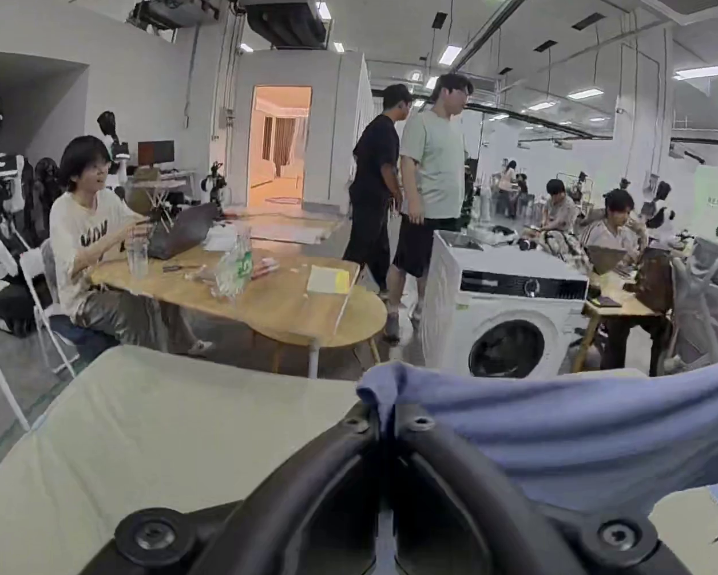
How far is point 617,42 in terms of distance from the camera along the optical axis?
3786mm

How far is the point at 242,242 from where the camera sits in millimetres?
946

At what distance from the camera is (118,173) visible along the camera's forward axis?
8.563ft

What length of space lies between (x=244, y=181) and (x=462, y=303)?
5553 millimetres

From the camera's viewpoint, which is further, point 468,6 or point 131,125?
point 468,6

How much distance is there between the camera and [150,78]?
366.7 centimetres

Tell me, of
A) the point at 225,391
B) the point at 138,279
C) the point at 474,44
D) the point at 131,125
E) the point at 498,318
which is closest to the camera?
the point at 225,391

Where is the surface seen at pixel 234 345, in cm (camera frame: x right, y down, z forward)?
(-75.3, 36.0, 188.3)

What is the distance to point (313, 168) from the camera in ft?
18.55

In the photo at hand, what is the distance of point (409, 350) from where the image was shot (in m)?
2.12

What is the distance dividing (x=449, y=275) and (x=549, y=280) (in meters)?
0.40

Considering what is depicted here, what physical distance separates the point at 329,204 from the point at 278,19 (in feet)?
11.01

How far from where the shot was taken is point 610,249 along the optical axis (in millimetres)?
1401

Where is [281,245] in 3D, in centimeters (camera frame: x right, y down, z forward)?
(-97.3, -50.6, 396.9)

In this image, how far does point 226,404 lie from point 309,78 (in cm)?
580.4

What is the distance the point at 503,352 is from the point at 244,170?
568.3cm

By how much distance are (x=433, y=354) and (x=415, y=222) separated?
80.8cm

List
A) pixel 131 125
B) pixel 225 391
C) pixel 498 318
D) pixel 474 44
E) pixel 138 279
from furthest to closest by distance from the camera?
1. pixel 474 44
2. pixel 131 125
3. pixel 498 318
4. pixel 138 279
5. pixel 225 391

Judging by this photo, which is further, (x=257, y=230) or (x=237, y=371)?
(x=257, y=230)

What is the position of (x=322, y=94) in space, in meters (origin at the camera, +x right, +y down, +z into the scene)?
(-0.698, -3.402, 5.089)

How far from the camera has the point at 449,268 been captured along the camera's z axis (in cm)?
126.9

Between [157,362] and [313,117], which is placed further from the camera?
[313,117]

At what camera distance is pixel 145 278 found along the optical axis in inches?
39.19
